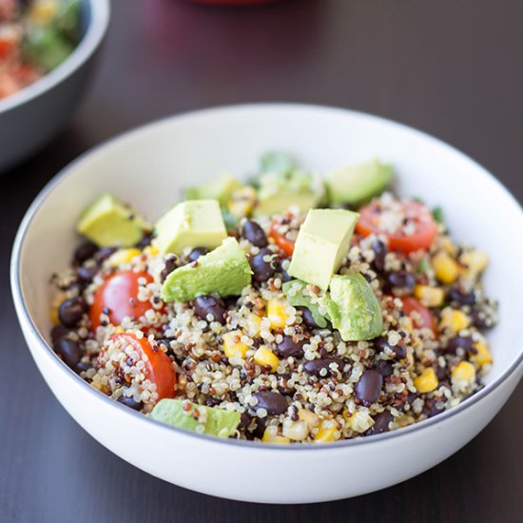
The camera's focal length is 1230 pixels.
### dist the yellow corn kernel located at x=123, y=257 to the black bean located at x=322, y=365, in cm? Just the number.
8.4

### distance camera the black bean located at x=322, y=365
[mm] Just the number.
337

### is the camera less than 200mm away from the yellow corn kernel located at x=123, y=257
no

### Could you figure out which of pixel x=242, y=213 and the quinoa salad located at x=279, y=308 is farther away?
pixel x=242, y=213

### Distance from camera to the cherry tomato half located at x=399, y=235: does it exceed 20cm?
yes

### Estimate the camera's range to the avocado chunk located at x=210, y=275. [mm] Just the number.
348

